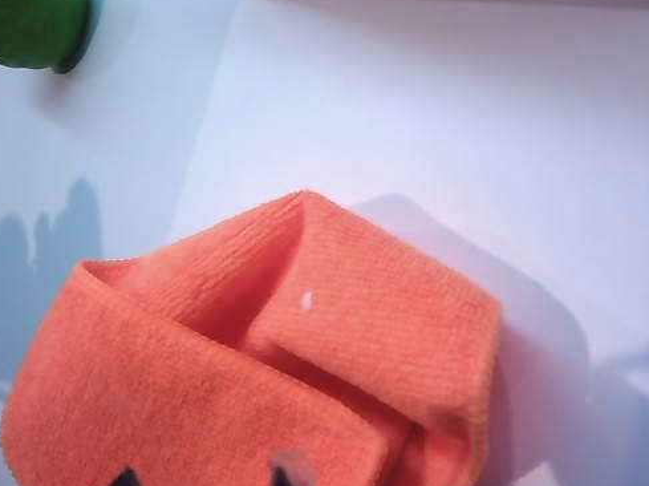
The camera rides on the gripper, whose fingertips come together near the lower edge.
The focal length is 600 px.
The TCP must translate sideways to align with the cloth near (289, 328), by 0.6 inches to the right.
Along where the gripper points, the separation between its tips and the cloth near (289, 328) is 2.8 inches.
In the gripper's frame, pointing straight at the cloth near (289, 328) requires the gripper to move down.
